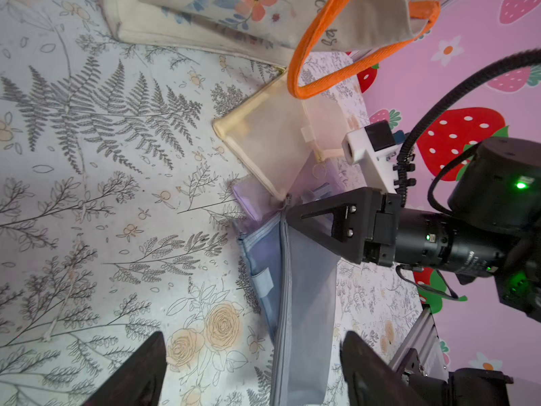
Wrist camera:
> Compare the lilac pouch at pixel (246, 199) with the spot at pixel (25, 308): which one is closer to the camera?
The spot at pixel (25, 308).
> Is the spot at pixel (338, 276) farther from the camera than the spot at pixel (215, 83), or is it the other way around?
The spot at pixel (338, 276).
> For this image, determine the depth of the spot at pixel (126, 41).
8.3 inches.
